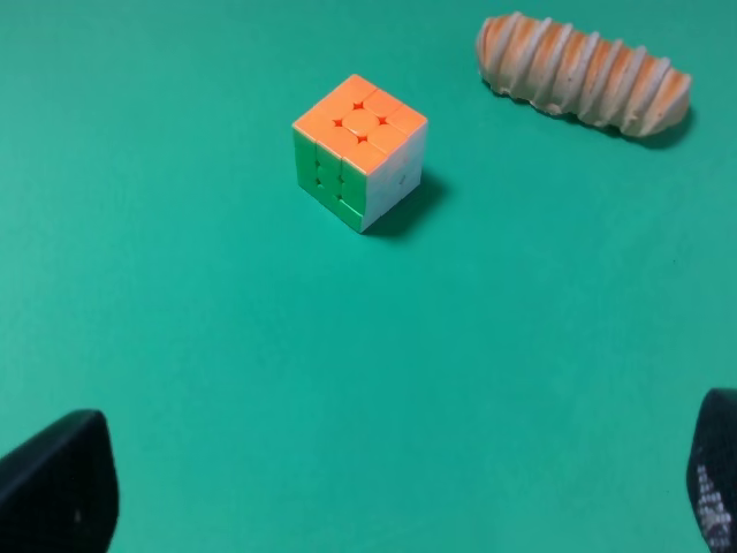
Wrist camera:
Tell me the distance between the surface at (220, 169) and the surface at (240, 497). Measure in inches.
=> Approx. 8.3 inches.
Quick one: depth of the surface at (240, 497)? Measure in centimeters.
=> Approx. 34.1 centimeters.
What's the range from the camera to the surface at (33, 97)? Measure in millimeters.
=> Approx. 477 millimeters.
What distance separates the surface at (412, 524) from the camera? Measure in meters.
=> Approx. 0.337 meters.
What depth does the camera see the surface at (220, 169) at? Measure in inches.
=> Approx. 17.7 inches.
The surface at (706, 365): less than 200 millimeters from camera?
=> No.
